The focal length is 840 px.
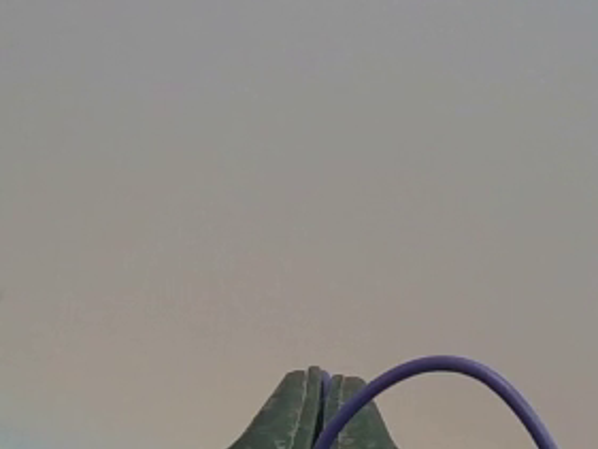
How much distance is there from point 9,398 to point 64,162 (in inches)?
7.52

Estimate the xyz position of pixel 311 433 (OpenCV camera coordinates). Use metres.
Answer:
(0.002, 0.028, 0.109)

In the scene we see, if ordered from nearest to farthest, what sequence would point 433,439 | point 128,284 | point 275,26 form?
1. point 275,26
2. point 128,284
3. point 433,439

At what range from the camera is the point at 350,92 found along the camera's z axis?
23.42 inches

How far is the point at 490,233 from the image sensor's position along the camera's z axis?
2.120 feet

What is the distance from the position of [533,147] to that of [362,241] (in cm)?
14.7

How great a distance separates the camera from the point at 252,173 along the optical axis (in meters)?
0.605

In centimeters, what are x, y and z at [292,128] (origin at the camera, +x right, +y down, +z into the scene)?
(-0.3, -6.6, 59.8)

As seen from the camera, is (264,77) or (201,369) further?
(201,369)

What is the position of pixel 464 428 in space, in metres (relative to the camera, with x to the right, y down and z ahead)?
(0.145, 0.178, 0.705)

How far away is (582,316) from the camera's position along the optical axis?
0.683m

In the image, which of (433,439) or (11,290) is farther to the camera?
(433,439)

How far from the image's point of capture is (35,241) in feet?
1.968

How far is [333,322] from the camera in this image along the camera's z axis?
653 millimetres

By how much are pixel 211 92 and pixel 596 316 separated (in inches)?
14.43

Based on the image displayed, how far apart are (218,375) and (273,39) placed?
10.21 inches

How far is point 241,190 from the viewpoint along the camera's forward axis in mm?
608

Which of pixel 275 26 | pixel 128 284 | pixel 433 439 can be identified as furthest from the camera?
pixel 433 439

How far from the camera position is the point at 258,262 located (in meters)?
0.628

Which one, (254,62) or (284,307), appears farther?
(284,307)

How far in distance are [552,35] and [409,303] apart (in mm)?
227

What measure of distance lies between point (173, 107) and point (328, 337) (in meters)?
0.213

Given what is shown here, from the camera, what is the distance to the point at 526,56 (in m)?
0.603
